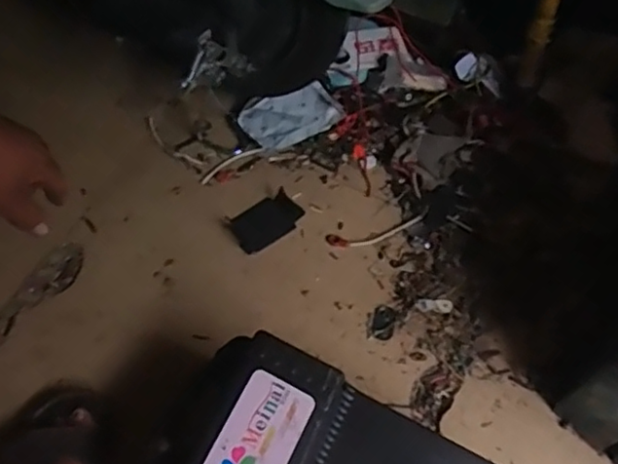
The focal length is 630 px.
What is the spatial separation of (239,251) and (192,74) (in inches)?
10.53

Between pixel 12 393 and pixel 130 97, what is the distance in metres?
0.517

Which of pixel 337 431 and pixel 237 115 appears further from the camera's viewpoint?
pixel 237 115

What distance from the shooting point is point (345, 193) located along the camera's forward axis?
101.4 cm

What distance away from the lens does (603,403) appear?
761mm

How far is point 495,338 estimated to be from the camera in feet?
2.942

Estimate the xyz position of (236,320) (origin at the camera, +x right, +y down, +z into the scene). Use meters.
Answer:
(-0.101, 0.124, 0.874)

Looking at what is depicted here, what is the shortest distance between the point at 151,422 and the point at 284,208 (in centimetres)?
39.0

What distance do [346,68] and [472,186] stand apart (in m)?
0.297

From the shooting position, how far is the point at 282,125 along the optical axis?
105.6cm

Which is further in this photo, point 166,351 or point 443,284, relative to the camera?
point 443,284

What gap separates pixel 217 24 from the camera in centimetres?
86.7

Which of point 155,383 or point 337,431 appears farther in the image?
point 155,383

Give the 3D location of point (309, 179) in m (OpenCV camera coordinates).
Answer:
(-0.001, -0.083, 1.019)

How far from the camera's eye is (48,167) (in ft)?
1.685

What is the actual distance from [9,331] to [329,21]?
61.1 cm

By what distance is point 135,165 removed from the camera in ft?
3.255

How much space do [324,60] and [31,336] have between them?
0.570 metres

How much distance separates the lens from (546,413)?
2.746 feet

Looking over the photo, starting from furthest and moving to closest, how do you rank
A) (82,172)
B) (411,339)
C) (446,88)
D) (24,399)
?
(446,88)
(82,172)
(411,339)
(24,399)

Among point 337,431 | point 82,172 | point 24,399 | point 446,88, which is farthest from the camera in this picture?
point 446,88

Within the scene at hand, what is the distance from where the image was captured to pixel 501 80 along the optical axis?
3.616 ft

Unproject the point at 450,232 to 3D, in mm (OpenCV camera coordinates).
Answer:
(217, 1, 984)
